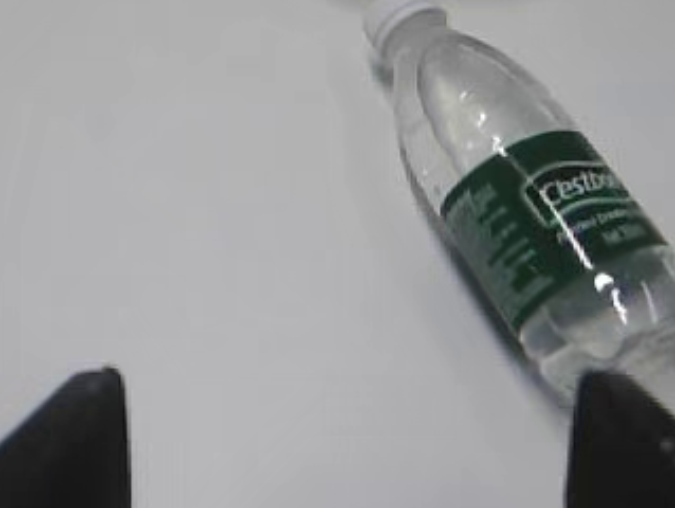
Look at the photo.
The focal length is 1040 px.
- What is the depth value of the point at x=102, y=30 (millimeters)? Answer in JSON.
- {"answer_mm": 448}
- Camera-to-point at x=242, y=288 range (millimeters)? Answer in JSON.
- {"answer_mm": 387}
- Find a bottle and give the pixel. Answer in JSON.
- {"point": [542, 206]}
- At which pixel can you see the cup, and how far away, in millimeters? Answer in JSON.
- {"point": null, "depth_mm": null}
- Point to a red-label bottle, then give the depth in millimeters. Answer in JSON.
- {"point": null, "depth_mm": null}
